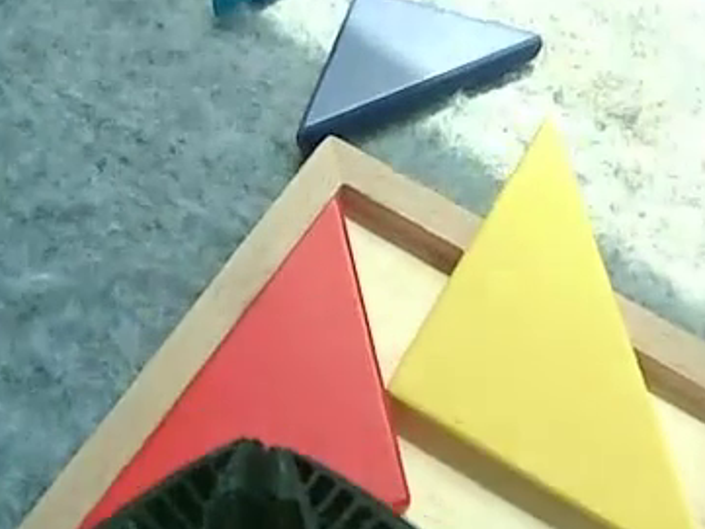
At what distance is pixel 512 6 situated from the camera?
24.2 centimetres

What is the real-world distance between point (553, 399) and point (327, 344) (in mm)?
47

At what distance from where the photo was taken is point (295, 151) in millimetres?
217

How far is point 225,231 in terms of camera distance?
20.6 cm

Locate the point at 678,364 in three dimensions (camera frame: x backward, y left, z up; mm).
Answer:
(-187, -68, -21)

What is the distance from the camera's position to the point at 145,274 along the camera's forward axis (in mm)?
200

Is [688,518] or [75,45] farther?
[75,45]

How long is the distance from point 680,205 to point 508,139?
43 mm

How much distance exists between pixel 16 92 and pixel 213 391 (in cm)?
9.9

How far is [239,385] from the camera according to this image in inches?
7.12

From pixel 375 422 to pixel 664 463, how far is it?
5.6cm

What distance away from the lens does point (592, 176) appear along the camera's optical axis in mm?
217

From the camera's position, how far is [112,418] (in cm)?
17.8

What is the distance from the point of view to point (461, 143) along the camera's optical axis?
0.722 ft

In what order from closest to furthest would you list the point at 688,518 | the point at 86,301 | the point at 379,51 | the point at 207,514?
the point at 207,514, the point at 688,518, the point at 86,301, the point at 379,51

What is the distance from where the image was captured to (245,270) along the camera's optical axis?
7.60 inches

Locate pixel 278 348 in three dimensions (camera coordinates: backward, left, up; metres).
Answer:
(-0.185, 0.016, -0.018)

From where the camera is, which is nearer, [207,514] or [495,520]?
[207,514]

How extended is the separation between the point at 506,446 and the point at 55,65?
14.8 centimetres

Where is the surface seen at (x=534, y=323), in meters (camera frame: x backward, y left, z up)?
(-0.183, -0.037, -0.012)

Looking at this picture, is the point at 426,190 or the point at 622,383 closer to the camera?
the point at 622,383

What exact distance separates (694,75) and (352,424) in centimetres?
13.2

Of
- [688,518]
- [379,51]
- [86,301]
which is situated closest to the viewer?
[688,518]
